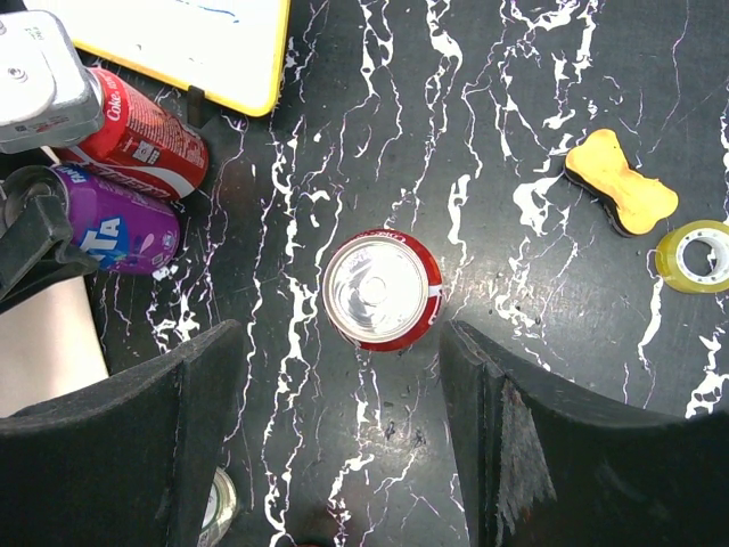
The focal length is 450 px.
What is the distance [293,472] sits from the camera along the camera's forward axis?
1.133ft

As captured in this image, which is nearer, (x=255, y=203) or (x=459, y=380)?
(x=459, y=380)

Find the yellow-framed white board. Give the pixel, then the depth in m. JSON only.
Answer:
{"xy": [171, 46], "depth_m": 0.346}

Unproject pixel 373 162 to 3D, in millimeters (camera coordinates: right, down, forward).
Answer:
(6, -90, 350)

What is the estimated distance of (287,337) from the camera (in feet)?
1.16

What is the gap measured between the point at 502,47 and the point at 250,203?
23.1cm

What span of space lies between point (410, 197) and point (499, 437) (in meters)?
0.27

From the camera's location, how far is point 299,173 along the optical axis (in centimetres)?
36.2

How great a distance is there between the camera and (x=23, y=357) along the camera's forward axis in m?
0.34

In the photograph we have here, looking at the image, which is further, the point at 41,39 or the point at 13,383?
the point at 13,383

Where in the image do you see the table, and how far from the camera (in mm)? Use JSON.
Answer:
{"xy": [547, 68], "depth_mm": 328}

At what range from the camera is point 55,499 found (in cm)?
5.7

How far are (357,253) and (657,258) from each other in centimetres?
21.4

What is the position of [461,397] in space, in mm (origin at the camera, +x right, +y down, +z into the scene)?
(26, 33, 122)

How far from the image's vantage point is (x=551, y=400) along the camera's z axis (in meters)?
0.08

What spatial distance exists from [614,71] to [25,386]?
0.50 m

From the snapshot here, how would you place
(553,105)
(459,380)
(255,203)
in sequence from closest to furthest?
(459,380)
(553,105)
(255,203)

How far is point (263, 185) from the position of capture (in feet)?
1.21

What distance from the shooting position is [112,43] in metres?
0.37
